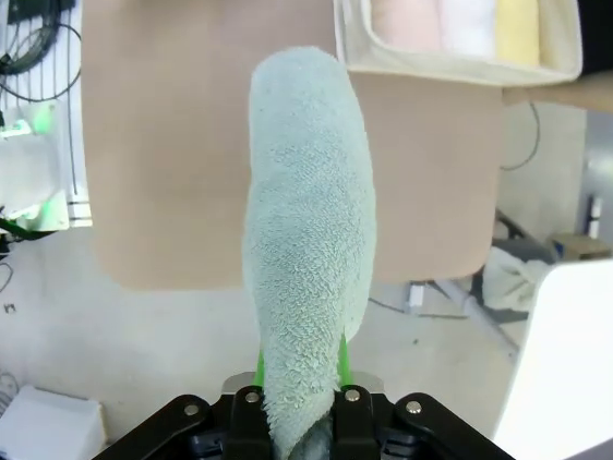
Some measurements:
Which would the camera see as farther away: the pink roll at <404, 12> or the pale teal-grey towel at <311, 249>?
That's the pink roll.
